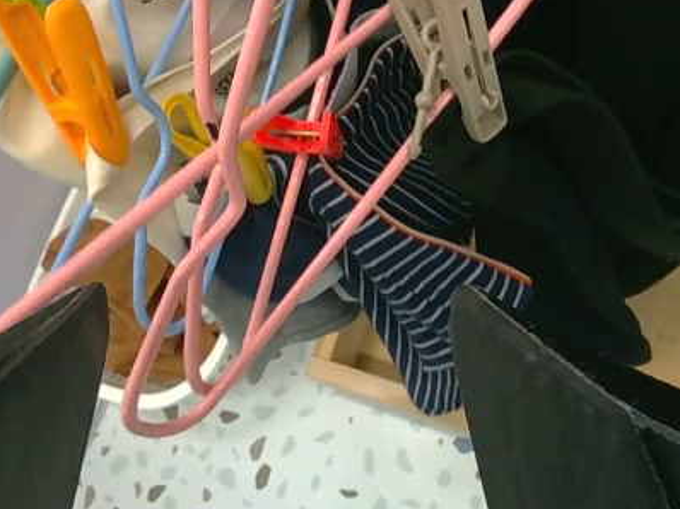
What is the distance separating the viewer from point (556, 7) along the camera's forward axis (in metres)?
0.24

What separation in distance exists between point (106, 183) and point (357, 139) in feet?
0.31

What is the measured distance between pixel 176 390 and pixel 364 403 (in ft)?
0.48

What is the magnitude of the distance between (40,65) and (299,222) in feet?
0.34

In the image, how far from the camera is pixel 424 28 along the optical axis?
179 millimetres

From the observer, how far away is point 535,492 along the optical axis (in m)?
0.10

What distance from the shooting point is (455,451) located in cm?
50.0

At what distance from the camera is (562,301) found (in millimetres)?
278

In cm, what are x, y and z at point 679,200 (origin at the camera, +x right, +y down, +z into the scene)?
(11.9, -1.9, 24.6)

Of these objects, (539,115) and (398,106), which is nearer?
(539,115)

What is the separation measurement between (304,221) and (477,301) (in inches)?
4.89

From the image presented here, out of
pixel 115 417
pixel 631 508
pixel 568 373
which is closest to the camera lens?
pixel 631 508

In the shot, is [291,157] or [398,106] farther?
[398,106]

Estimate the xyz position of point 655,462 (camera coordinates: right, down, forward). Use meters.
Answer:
(0.031, 0.021, 0.071)

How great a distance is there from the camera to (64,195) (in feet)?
2.12

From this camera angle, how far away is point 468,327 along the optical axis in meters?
0.14

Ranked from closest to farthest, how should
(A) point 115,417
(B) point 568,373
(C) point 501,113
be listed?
1. (B) point 568,373
2. (C) point 501,113
3. (A) point 115,417

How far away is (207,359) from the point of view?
50.6 cm

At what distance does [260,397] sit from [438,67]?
43.7 cm

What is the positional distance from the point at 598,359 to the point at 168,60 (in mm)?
183

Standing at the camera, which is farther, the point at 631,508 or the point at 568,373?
the point at 568,373

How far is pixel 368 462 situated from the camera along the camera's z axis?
52.1 centimetres

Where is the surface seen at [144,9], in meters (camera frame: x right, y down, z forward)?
(-0.069, -0.086, 0.227)
